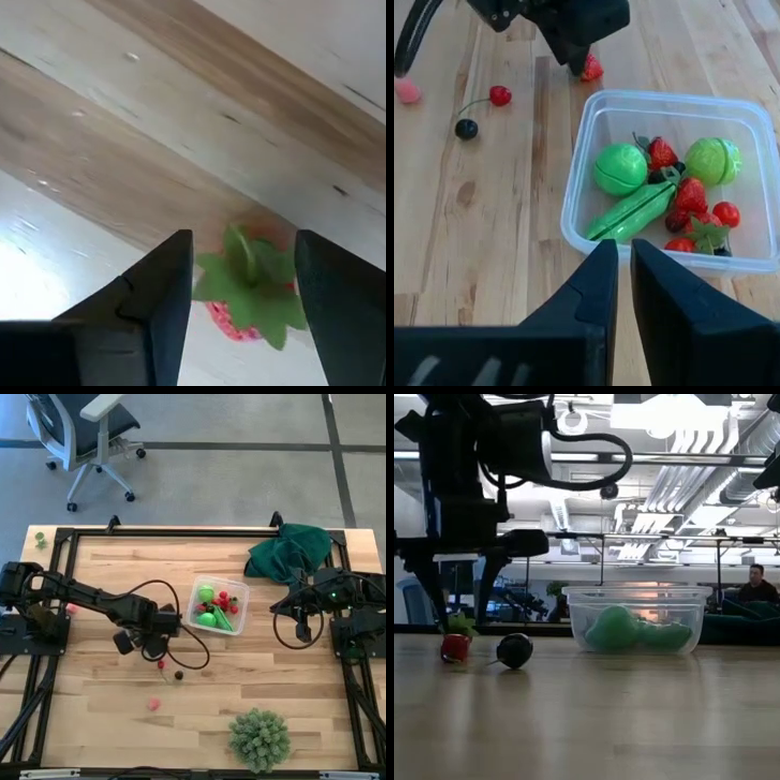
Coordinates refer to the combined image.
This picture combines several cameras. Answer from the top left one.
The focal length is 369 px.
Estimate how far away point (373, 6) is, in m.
0.100
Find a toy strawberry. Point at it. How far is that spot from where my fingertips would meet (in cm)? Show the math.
Where the fingertips would meet: at (251, 249), depth ≈ 11.0 cm
Toy strawberry: at (242, 290), depth ≈ 12.5 cm
Ahead = object depth - fingertip depth = 12.5 - 11.0 = 1.5 cm
Right of the fingertips ≈ -0.2 cm
Down from the fingertips ≈ 1.7 cm
Distance = √(ahead² + right² + down²) = √(1.5² + (-0.2)² + 1.7²) = 2.3 cm
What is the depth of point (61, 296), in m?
0.161
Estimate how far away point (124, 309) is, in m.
0.061
